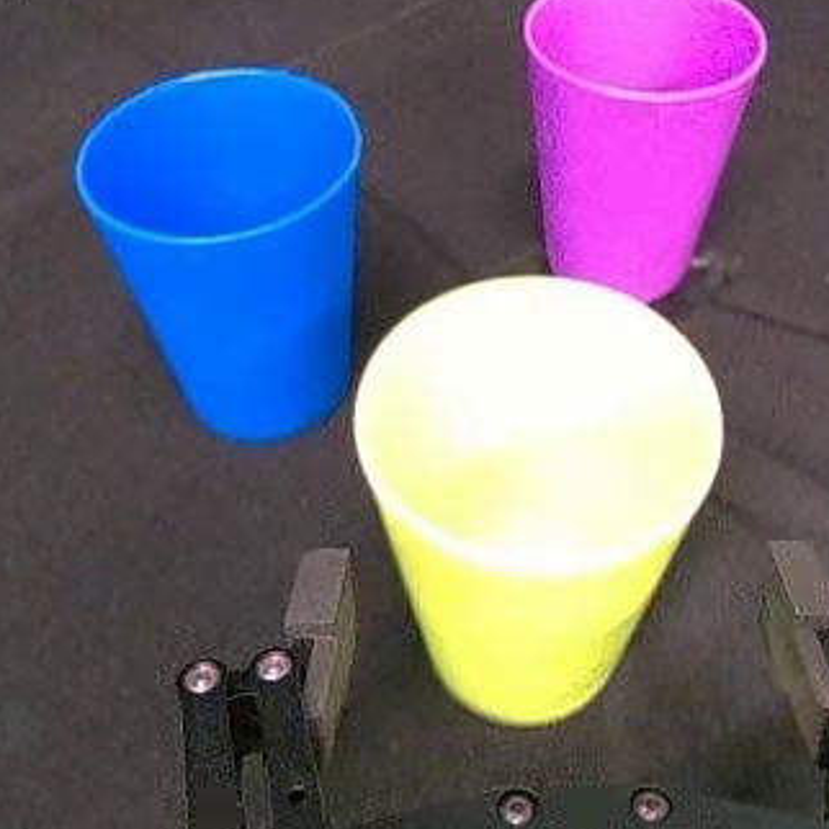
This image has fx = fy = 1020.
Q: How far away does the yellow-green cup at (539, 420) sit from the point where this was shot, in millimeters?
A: Approximately 213 mm
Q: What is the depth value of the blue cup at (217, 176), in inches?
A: Approximately 10.5 in
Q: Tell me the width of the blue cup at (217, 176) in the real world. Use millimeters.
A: Approximately 54 mm
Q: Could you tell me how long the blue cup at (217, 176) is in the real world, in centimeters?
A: Approximately 9.2 cm
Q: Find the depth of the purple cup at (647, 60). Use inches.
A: Approximately 12.0 in
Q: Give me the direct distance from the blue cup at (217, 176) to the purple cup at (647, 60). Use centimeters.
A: Approximately 13.1 cm
